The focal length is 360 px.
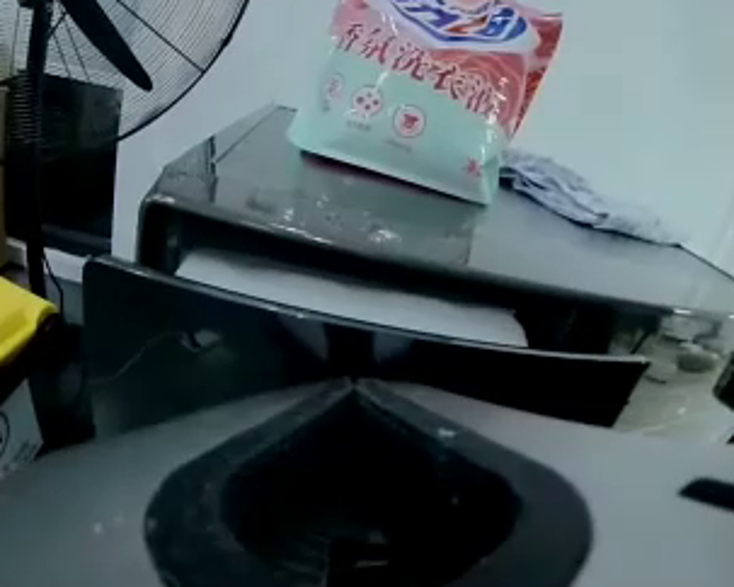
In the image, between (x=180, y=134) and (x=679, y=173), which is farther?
(x=679, y=173)

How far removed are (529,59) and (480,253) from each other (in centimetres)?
20.3

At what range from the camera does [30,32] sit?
38.9 centimetres

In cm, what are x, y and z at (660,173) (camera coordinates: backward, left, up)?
(-104.7, -103.9, 35.9)

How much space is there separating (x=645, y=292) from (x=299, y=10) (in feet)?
2.743

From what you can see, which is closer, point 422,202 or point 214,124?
point 422,202

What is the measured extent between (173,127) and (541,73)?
0.797 m

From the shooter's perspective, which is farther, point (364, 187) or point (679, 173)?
point (679, 173)

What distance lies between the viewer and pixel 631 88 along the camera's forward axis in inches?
33.92

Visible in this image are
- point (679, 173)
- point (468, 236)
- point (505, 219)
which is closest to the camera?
point (468, 236)

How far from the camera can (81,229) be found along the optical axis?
1.169m

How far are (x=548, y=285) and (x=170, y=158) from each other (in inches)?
34.54

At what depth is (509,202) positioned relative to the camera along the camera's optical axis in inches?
12.68

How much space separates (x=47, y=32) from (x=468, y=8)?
71.7 centimetres

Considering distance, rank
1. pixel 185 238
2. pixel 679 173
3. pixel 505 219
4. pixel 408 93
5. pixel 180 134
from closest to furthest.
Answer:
pixel 185 238 < pixel 408 93 < pixel 505 219 < pixel 180 134 < pixel 679 173

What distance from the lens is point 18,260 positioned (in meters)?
1.041

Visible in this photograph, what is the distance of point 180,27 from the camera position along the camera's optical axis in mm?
470

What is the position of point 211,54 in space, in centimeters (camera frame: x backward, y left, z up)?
(-47.7, 25.6, 37.8)

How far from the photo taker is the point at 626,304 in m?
0.179

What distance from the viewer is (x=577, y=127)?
0.905 meters

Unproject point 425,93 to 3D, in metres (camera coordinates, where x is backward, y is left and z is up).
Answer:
(-0.223, -0.042, 0.135)

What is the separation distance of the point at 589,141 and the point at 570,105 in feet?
0.458

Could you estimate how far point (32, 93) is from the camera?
17.69 inches
